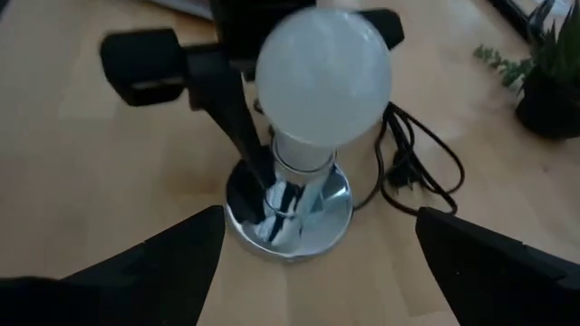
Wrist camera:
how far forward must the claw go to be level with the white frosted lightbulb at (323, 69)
2.1 cm.
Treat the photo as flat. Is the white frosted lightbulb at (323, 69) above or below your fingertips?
Above.
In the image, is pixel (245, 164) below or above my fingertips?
Above.
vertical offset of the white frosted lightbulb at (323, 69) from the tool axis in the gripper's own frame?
5.0 cm up.
